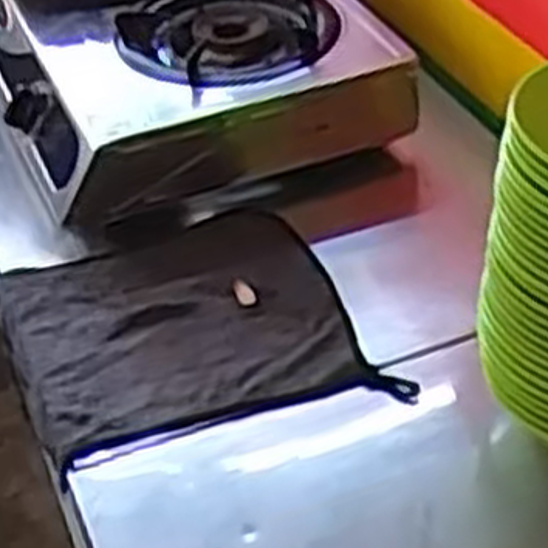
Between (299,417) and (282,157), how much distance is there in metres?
0.330

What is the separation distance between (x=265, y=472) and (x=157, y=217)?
30.7 centimetres

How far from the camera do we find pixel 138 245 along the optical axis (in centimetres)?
115.4

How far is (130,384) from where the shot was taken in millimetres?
1005

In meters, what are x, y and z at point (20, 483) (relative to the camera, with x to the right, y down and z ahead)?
(-0.417, 0.344, 2.058)

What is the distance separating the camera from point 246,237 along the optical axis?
3.799ft

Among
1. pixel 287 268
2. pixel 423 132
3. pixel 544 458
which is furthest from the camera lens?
pixel 423 132

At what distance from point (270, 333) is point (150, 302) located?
0.112 meters

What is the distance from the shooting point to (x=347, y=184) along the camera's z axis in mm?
1258

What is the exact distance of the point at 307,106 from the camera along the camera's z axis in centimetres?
119.4

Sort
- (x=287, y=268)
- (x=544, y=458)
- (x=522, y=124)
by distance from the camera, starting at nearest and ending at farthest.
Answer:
(x=522, y=124), (x=544, y=458), (x=287, y=268)

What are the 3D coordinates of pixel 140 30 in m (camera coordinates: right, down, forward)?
(-0.141, -0.256, 1.284)

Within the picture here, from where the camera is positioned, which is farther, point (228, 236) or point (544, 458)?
point (228, 236)

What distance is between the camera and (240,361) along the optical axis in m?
1.023

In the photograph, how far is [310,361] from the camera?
3.325ft

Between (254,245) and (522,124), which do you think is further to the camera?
(254,245)

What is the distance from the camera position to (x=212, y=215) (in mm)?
1209

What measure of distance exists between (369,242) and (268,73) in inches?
7.94

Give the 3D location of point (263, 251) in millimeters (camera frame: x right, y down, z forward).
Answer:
(-9, -21, 1137)

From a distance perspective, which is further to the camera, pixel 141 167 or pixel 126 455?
pixel 141 167

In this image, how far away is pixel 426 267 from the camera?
1.117m

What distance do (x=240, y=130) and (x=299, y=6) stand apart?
0.179 metres

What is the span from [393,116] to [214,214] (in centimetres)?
20.7
